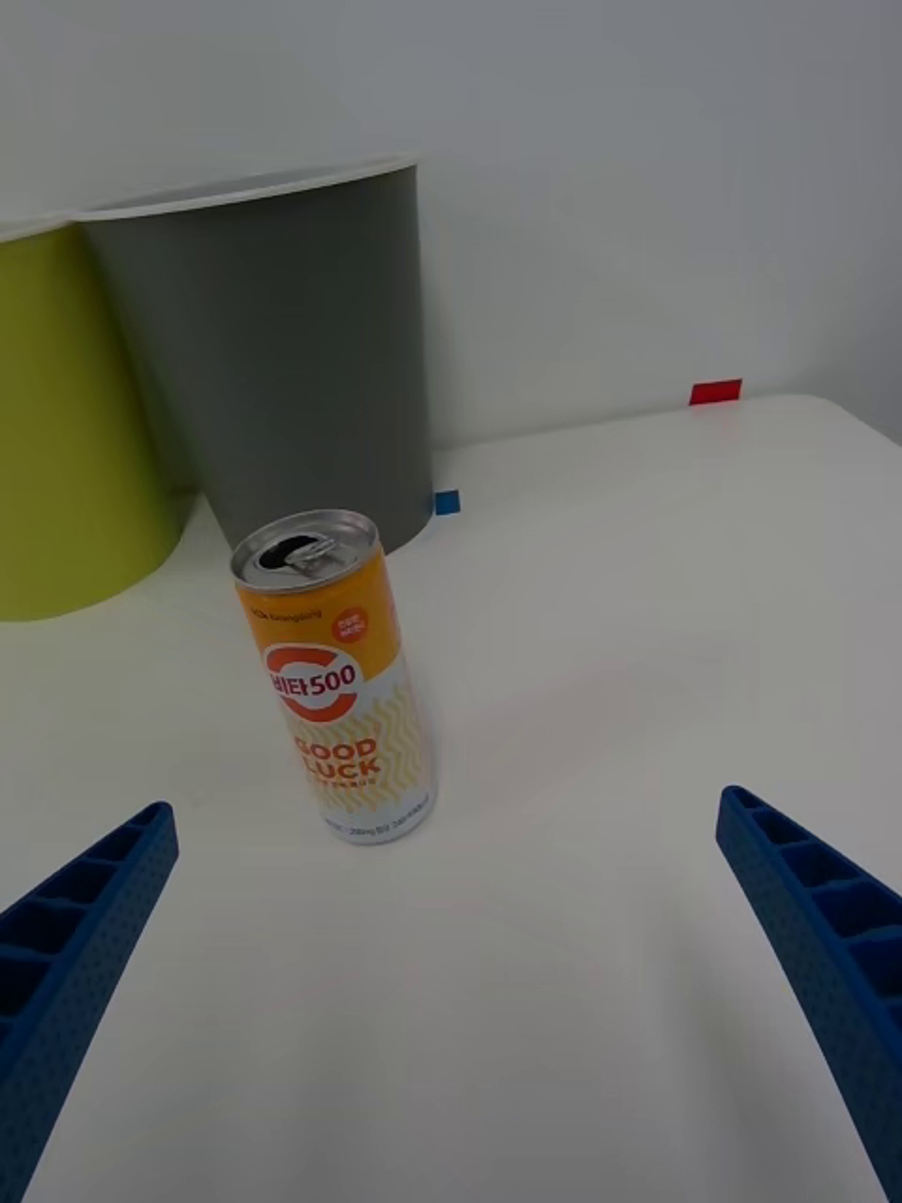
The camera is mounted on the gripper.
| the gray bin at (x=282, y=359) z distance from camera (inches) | 16.2 |
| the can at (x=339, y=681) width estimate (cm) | 4.7 |
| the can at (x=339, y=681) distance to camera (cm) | 25.6 |
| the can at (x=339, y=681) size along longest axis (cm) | 13.8 |
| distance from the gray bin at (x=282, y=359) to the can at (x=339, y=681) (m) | 0.231 |
